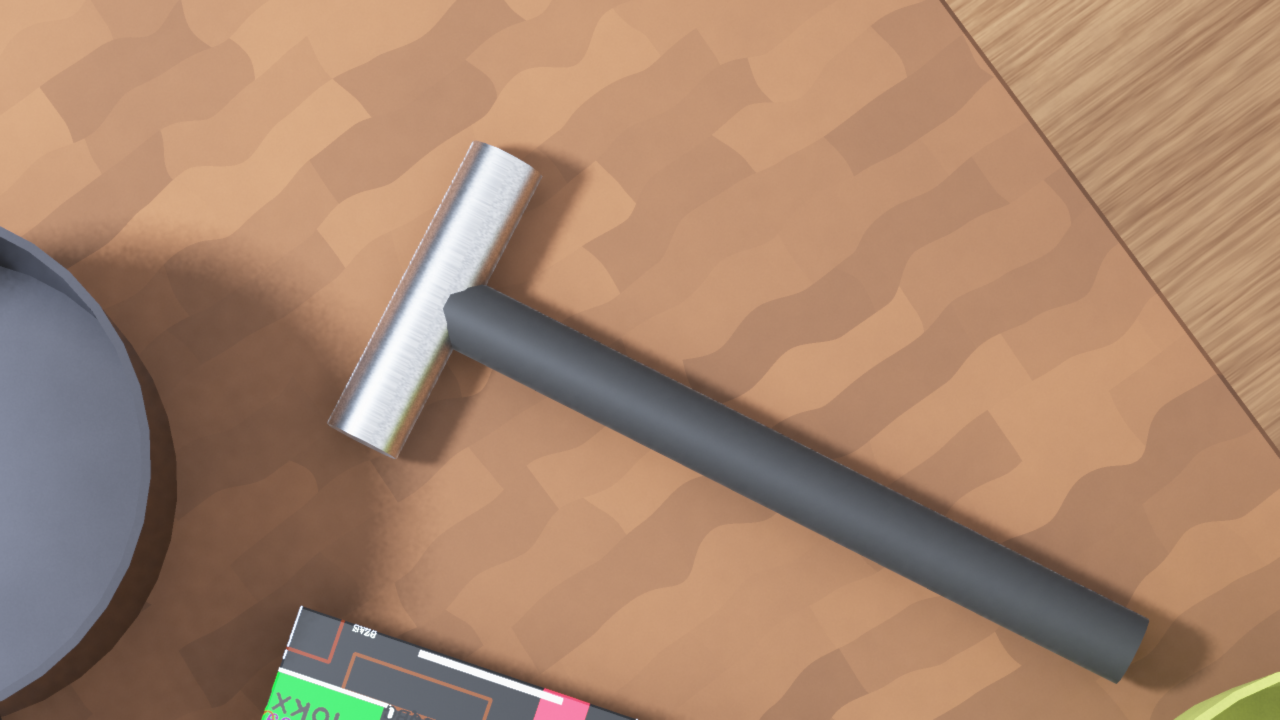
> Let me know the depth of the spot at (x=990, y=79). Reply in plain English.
1.34 m, roughly.
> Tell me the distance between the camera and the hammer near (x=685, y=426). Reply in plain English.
Its depth is about 1.30 m.
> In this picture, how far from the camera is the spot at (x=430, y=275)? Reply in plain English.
It's about 1.31 m away.
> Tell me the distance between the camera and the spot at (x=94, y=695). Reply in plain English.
1.32 m from the camera.
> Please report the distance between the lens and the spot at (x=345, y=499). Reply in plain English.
The camera is 1.33 m from the spot at (x=345, y=499).
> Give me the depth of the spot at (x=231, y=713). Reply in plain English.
It's 1.32 m away.
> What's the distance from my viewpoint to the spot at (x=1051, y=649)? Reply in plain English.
Depth: 1.31 m.
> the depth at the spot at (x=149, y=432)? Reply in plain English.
Somewhere near 1.23 m.
